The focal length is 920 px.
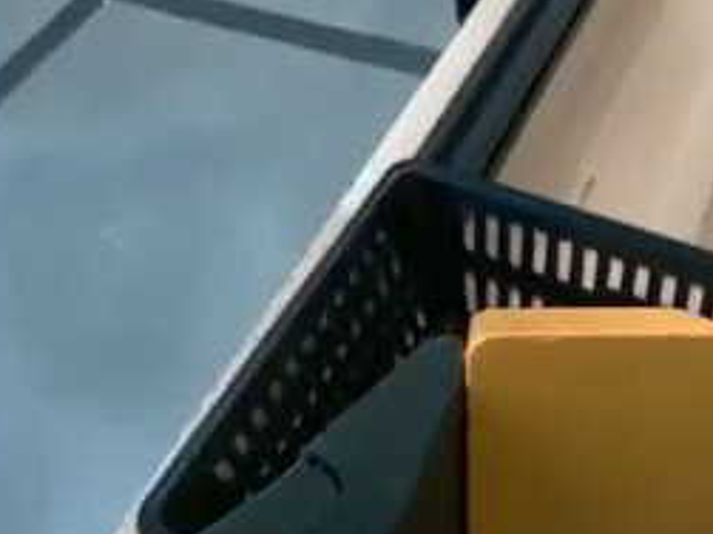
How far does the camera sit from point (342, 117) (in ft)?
5.571

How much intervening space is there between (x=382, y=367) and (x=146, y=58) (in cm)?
177.2

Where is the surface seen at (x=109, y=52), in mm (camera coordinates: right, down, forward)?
(-489, -436, 1950)

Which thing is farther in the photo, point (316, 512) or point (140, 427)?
point (140, 427)

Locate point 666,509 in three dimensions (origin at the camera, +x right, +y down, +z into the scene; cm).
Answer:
(3.1, 2.4, 8.9)

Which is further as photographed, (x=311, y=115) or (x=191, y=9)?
(x=191, y=9)

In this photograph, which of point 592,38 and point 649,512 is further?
point 592,38

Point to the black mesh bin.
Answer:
(453,288)

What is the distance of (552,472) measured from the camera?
0.298 ft

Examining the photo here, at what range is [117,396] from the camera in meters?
1.412

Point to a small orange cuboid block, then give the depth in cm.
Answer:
[614,467], 9.0 cm

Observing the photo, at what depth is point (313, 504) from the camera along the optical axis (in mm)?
69

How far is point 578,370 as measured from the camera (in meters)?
0.091

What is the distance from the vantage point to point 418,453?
76 millimetres

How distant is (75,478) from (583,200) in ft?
3.870

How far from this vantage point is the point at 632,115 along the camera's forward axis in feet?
1.009

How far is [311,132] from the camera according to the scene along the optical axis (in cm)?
168.5

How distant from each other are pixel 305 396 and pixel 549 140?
0.134 metres

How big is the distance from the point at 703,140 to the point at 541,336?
0.229 metres
